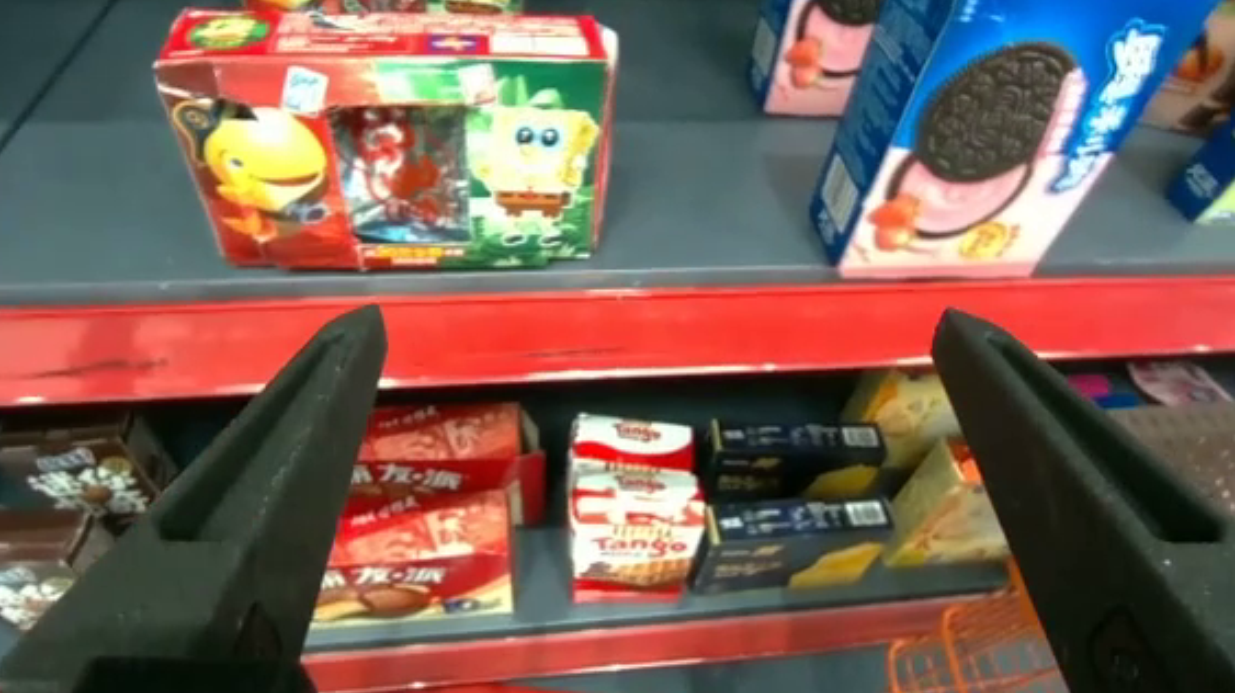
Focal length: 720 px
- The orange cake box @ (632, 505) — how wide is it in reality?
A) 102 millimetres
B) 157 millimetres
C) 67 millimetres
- A
